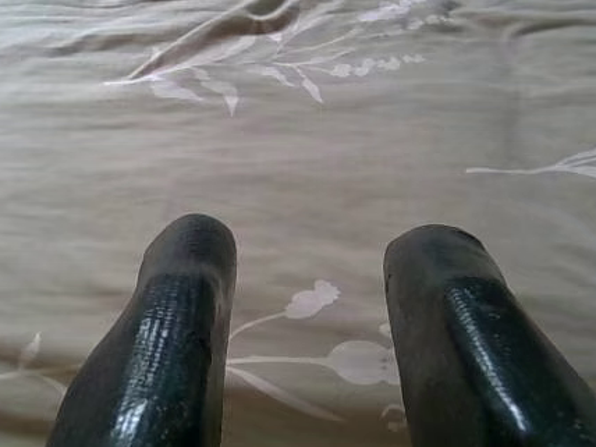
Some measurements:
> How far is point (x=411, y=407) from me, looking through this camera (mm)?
It's roughly 86 mm from the lens.
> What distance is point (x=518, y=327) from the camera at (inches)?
Roughly 2.7 in.
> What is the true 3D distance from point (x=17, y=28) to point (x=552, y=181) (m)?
About 0.415 m, straight-line.
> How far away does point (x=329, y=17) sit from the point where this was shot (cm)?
I'd estimate 43.7 cm.
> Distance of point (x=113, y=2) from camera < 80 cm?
yes
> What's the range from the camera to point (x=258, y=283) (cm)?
Roughly 30.5 cm.
